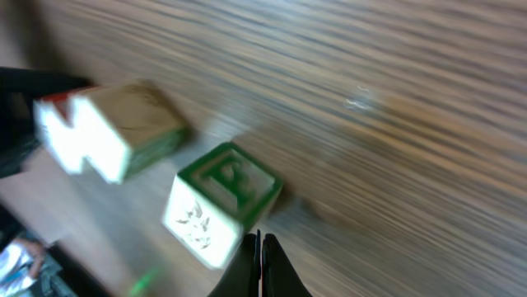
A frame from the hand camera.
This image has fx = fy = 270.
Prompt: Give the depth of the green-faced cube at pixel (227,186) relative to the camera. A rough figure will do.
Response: Seen from the camera, the green-faced cube at pixel (227,186) lies at a depth of 9 centimetres.

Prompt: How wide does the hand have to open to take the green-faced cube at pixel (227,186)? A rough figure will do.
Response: The true width of the green-faced cube at pixel (227,186) is 3 centimetres.

